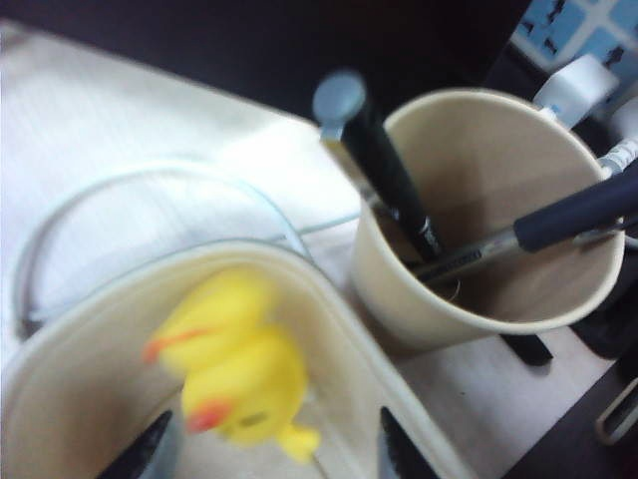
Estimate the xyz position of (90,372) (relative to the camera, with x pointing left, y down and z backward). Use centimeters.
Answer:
(7.6, 4.4, -14.8)

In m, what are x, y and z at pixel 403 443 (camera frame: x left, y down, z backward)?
(-0.015, 0.038, -0.084)

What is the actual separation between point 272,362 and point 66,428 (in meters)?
0.07

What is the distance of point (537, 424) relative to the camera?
0.621 feet

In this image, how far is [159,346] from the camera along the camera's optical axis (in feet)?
0.52

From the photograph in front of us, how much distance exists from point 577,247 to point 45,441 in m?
0.17

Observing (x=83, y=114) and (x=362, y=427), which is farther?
(x=83, y=114)

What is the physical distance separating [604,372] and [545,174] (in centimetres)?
11.6

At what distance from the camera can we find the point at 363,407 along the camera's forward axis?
0.15 meters

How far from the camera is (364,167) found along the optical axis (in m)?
0.10

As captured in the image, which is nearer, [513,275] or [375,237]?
[375,237]

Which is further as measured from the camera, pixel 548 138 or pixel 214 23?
pixel 214 23

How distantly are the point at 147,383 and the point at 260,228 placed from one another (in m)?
0.08

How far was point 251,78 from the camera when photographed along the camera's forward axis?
0.17 metres

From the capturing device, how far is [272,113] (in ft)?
0.79

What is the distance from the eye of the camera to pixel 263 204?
0.714 ft

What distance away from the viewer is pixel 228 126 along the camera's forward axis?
234 mm

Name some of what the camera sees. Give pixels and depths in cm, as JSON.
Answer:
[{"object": "duck", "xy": [234, 364], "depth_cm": 15.1}, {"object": "tray wall", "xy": [91, 330], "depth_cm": 14.3}, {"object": "beige pen cup", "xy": [478, 214], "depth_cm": 16.5}]
